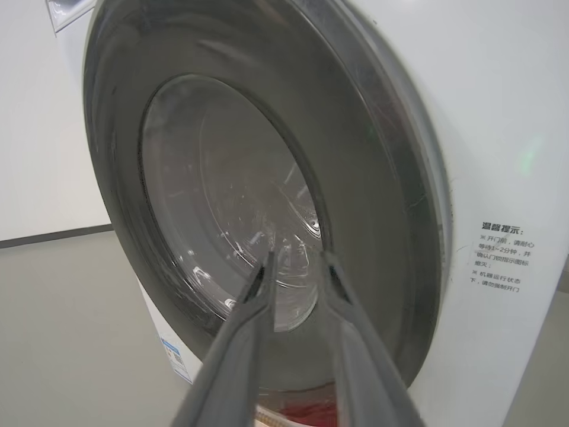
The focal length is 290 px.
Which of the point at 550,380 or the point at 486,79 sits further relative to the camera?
the point at 550,380

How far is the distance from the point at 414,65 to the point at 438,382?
0.27 metres

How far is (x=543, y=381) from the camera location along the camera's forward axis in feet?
1.87

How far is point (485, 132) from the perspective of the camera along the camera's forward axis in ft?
0.57

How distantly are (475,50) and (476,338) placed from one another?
20.4cm

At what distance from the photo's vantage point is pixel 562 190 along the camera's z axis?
6.12 inches

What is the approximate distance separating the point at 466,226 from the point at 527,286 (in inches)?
2.11

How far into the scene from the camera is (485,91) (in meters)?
0.17

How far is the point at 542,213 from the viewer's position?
0.541ft

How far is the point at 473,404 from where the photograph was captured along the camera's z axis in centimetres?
23.6

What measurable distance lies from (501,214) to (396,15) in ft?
0.46

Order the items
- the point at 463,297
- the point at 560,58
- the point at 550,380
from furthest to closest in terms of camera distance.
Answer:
the point at 550,380, the point at 463,297, the point at 560,58

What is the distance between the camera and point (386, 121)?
0.492 feet

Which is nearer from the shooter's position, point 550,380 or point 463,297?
point 463,297

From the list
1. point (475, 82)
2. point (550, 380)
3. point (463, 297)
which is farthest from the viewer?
point (550, 380)

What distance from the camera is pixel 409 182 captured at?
153 mm

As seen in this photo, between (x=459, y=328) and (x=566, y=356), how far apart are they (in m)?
0.67

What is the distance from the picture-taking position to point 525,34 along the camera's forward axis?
6.07 inches

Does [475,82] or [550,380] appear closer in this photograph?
[475,82]

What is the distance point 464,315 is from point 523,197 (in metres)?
0.10

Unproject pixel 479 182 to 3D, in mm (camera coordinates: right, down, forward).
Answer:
(122, -19, 183)

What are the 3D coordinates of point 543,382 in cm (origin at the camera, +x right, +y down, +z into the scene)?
(54.8, 35.5, 56.7)

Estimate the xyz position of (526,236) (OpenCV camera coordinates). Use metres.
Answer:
(0.148, 0.014, 0.174)
